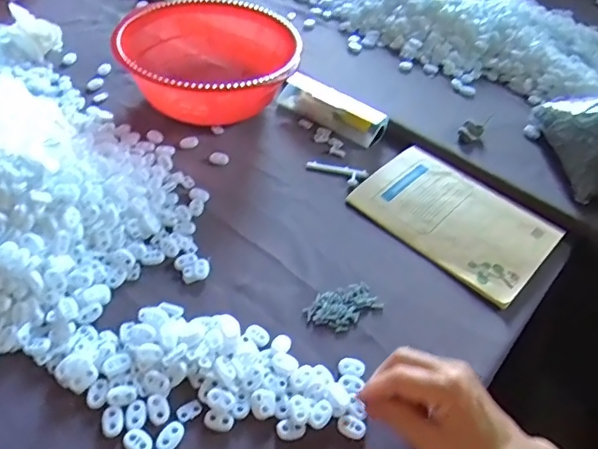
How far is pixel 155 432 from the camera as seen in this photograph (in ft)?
1.253

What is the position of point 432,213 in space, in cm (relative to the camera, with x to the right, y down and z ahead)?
(15.3, -1.2, 57.4)

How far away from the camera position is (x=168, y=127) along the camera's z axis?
0.656 m

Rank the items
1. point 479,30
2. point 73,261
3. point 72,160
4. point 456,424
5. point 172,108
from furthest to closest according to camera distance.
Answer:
point 479,30
point 172,108
point 72,160
point 73,261
point 456,424

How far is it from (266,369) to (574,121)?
49.2cm

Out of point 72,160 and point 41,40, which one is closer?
point 72,160

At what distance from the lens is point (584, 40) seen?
93.3cm

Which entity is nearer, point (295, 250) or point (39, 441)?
point (39, 441)

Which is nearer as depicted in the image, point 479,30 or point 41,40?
point 41,40

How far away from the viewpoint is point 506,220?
57.6 cm

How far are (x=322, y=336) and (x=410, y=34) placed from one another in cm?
61.2

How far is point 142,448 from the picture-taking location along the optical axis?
0.372 metres

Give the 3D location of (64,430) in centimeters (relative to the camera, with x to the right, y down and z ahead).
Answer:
(-17.5, 15.4, 37.5)

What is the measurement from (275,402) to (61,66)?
0.612 m

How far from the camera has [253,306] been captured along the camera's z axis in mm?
477

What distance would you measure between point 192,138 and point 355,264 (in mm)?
274

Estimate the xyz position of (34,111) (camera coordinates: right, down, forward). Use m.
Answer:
(-0.318, -0.135, 0.604)

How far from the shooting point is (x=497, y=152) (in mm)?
669

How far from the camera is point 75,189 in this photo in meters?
0.496

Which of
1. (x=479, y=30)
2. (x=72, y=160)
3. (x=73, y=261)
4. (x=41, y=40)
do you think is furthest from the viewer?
(x=479, y=30)

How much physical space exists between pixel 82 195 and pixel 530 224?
0.489 m

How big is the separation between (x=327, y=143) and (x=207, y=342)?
0.344 m

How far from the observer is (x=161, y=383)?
0.401 metres
